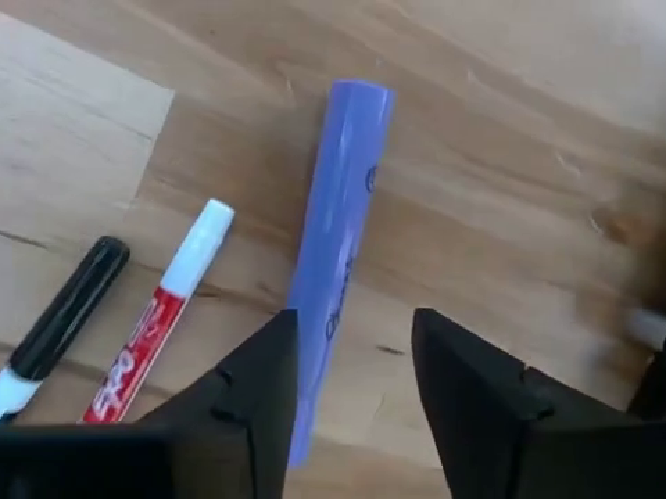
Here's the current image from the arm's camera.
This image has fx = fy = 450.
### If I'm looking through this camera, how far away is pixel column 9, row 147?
4.8 inches.

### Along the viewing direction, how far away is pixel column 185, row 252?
5.1 inches.

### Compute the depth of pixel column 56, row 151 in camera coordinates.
4.9 inches.

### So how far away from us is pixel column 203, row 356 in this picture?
5.7 inches.

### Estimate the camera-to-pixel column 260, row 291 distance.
5.7 inches.

